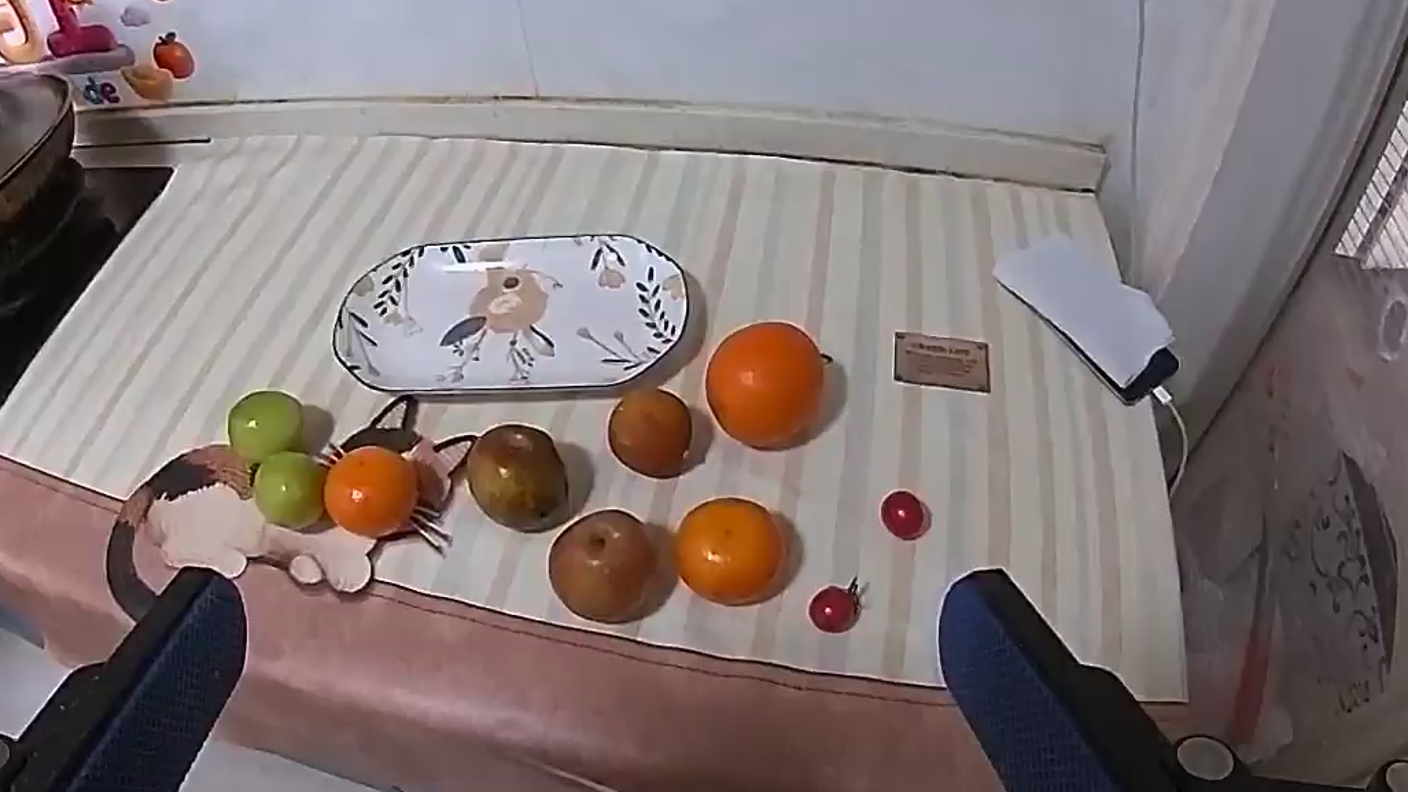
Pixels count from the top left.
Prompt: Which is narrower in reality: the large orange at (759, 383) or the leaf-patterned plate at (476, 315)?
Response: large orange

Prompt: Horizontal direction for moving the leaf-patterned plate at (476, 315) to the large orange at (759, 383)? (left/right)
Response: right

